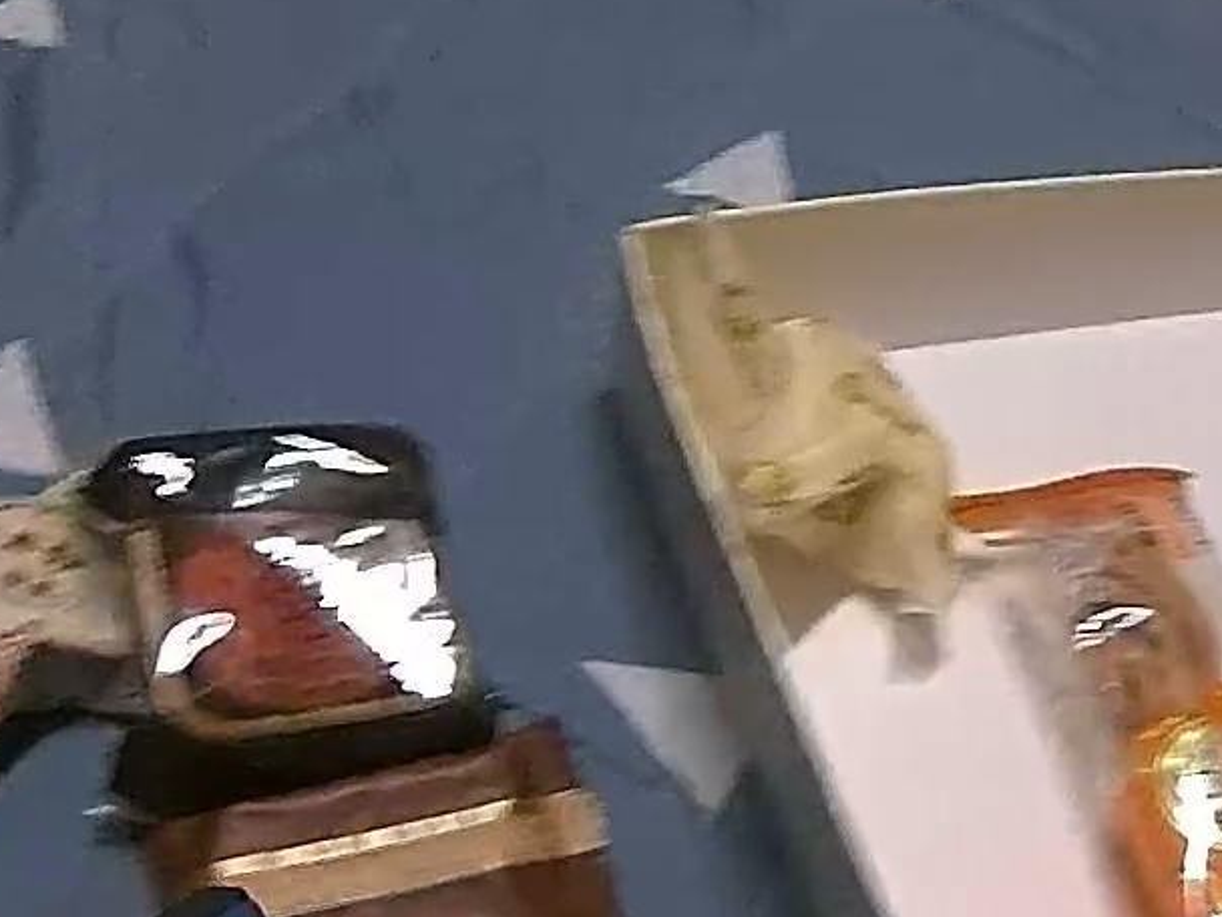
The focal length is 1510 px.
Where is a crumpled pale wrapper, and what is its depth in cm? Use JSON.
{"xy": [837, 451], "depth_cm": 30.2}
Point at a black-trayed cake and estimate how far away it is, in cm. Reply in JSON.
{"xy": [294, 596], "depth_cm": 28.4}
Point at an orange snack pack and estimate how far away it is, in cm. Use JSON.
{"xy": [1198, 732], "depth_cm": 29.5}
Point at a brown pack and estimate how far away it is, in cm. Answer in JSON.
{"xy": [429, 877], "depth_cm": 27.1}
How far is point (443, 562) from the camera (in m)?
0.326
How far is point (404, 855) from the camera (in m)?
0.271
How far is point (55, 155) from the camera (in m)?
0.363
